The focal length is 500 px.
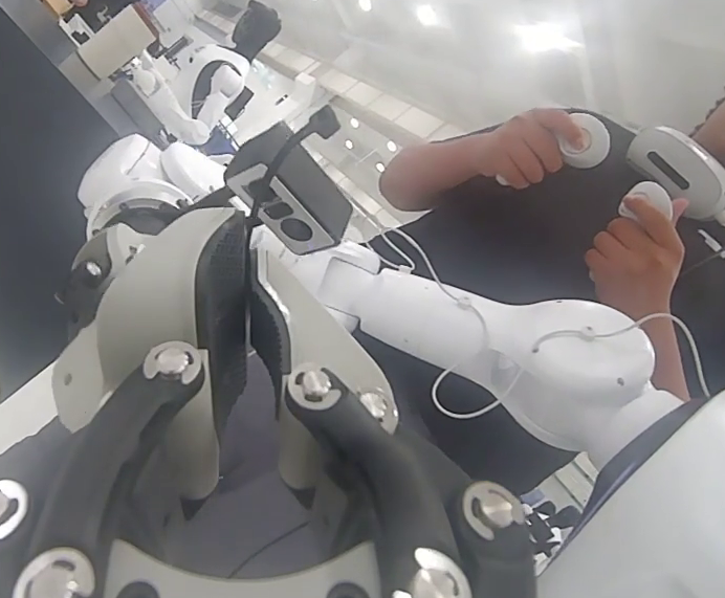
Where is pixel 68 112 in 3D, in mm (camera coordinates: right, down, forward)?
(-407, -262, 621)

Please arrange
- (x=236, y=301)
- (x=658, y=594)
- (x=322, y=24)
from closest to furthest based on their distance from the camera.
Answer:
1. (x=236, y=301)
2. (x=658, y=594)
3. (x=322, y=24)

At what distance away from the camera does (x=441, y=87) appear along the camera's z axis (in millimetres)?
6076

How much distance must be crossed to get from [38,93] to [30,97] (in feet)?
0.04

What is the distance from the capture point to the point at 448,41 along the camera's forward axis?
5708 mm

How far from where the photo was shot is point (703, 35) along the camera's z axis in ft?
13.16

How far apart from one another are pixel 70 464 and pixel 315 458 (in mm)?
40

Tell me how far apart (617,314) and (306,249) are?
1.228 ft

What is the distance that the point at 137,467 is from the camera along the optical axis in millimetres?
75

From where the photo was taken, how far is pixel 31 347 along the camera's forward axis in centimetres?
80.4

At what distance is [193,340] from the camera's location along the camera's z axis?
0.317ft

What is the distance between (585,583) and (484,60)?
598.3cm

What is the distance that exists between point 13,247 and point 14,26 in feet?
1.08

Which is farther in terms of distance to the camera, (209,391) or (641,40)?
(641,40)

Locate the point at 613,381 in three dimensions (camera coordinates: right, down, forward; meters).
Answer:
(0.215, 0.071, 0.495)

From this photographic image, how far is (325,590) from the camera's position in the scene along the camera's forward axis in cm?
6.5

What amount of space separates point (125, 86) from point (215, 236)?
992 mm

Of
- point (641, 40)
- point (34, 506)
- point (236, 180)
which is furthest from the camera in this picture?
point (641, 40)

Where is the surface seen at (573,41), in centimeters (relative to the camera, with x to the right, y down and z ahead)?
(189.9, -232.5, 479.4)

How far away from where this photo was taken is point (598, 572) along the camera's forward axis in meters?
0.41

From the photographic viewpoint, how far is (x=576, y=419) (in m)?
0.51

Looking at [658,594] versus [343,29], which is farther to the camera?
[343,29]

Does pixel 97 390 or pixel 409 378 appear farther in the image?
pixel 409 378
